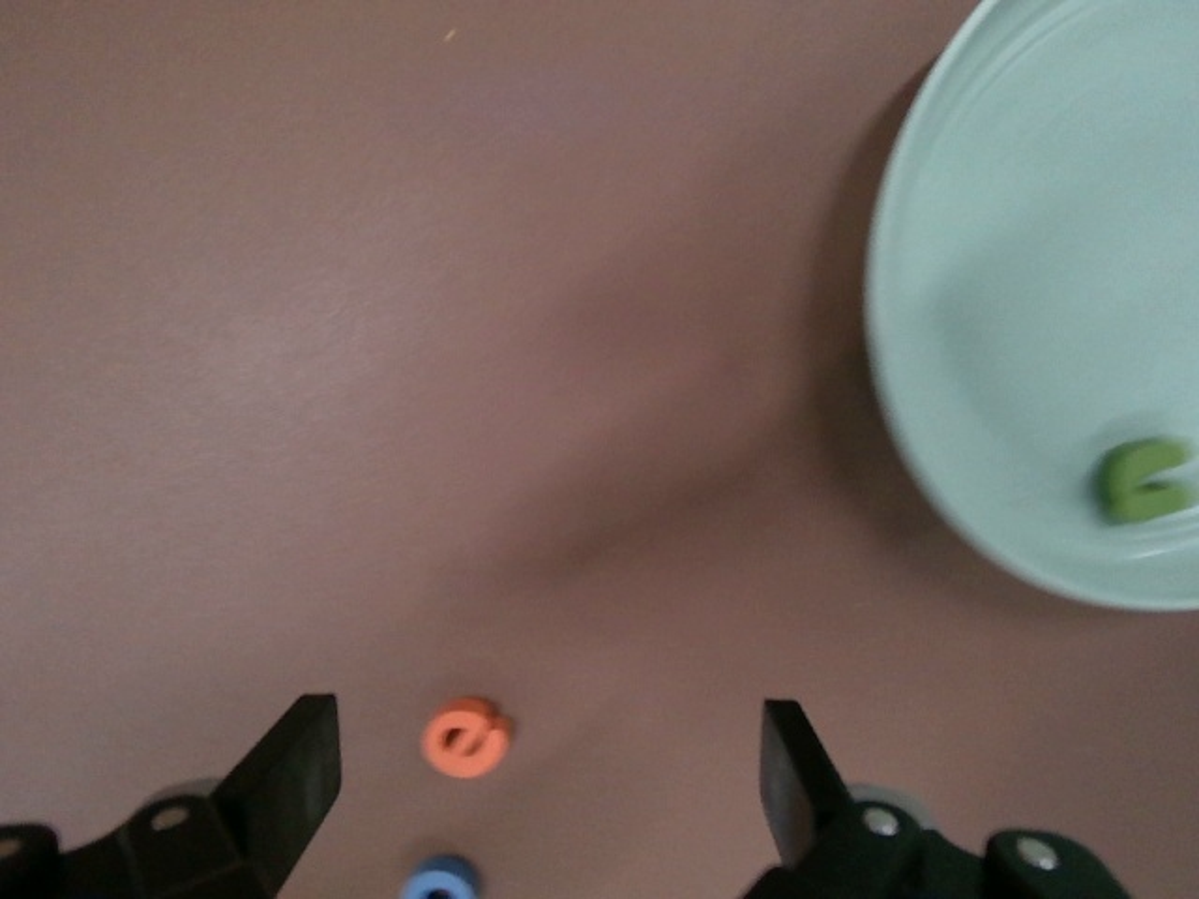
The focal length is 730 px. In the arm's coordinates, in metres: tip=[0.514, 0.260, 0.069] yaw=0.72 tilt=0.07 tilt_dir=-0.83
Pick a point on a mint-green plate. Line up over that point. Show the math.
Mint-green plate: at (1035, 272)
Going straight down, the gripper lands at: (568, 593)
Offset right in the picture ≈ 0.141 m
Offset up in the picture ≈ 0.100 m
Picture right, in the arm's axes = (cos(yaw), sin(yaw)) = (cos(0.72), sin(0.72)) = (0.752, 0.659)
Picture up, in the arm's axes = (-sin(yaw), cos(yaw)) = (-0.659, 0.752)
Move = offset right · picture right + offset up · picture up = 0.141 · (0.752, 0.659) + 0.100 · (-0.659, 0.752) = (0.040, 0.168) m
Target = tip + move = (0.514, 0.260) + (0.040, 0.168) = (0.554, 0.428) m
Length of the move = √(0.040² + 0.168²) = 0.173 m
Lined up before moving (within 0.02 m)? 0.173 ≥ 0.02, so no
